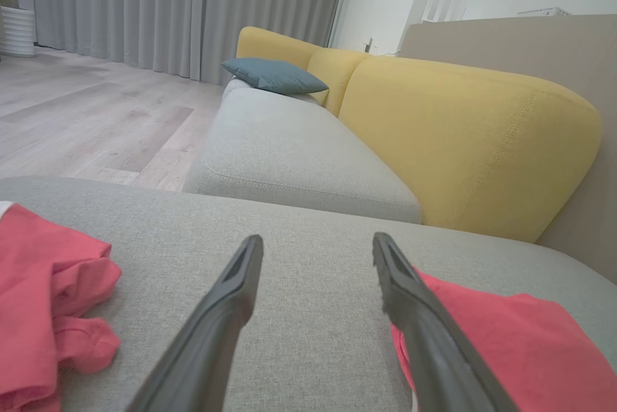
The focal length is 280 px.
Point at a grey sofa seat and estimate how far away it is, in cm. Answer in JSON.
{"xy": [293, 149], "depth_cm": 68.9}
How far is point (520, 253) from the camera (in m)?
0.494
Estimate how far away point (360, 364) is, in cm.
21.5
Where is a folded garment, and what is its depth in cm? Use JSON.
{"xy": [521, 344], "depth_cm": 21.2}
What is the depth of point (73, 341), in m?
0.152
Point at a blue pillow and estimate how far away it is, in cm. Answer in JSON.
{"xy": [272, 75], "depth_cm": 150.4}
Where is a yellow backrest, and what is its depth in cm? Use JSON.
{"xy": [464, 125], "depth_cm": 66.4}
